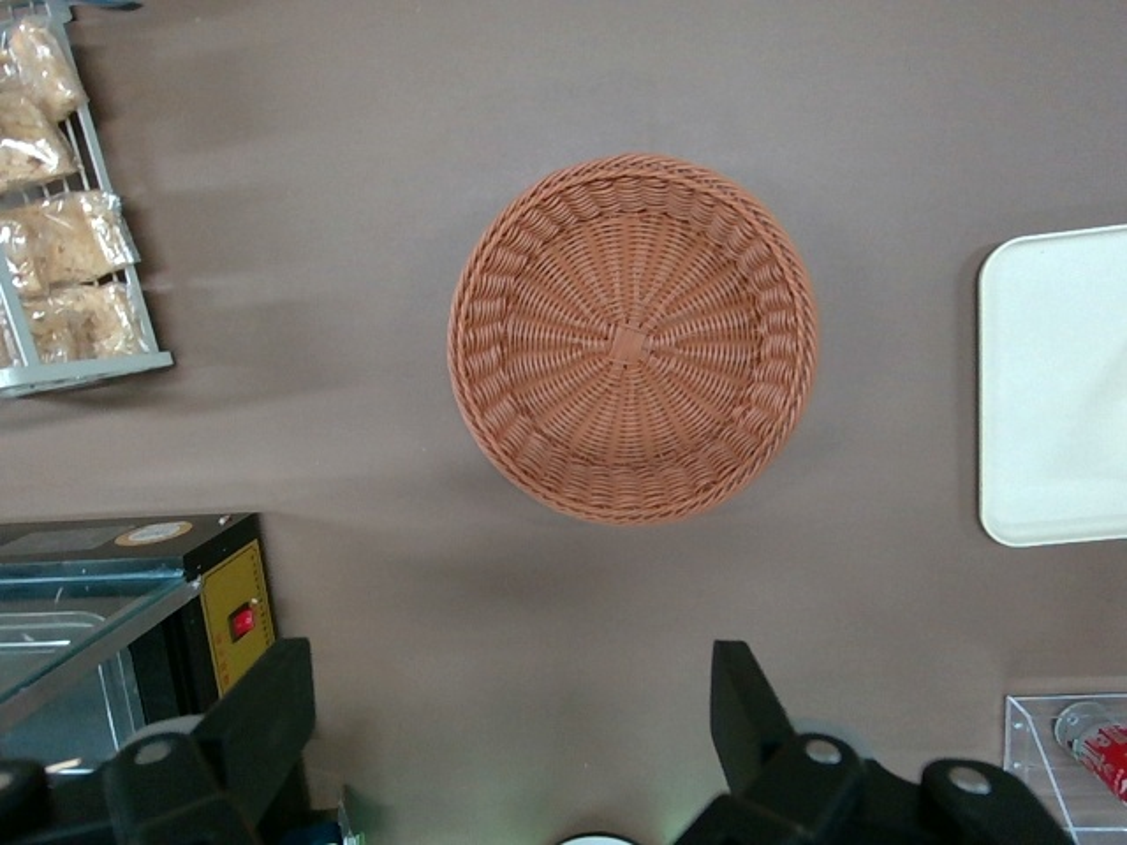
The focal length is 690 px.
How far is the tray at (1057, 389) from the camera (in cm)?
59.6
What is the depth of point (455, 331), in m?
0.55
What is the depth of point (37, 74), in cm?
54.3
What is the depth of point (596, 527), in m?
0.63
